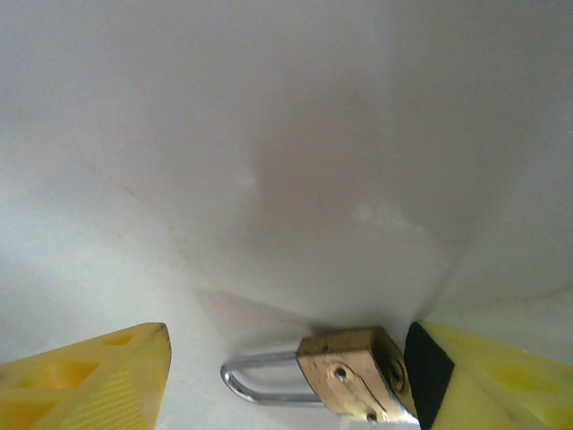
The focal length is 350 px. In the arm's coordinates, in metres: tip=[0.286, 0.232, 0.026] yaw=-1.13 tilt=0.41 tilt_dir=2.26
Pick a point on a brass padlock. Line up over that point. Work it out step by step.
Brass padlock: at (354, 370)
Spot straight below the gripper: (306, 307)
Offset right in the picture ≈ 0.018 m
Offset up in the picture ≈ -0.006 m
Picture right, in the arm's axes = (cos(yaw), sin(yaw)) = (cos(-1.13), sin(-1.13)) = (0.427, -0.904)
Picture up, in the arm's axes = (-sin(yaw), cos(yaw)) = (0.904, 0.427)
Move = offset right × picture right + offset up × picture up = 0.018 × (0.427, -0.904) + (-0.006) × (0.904, 0.427) = (0.002, -0.019) m
Target = tip + move = (0.286, 0.232) + (0.002, -0.019) = (0.288, 0.213) m
Length of the move = √(0.002² + (-0.019)²) = 0.019 m
Lined up already (within 0.02 m)? 0.019 < 0.02, so yes
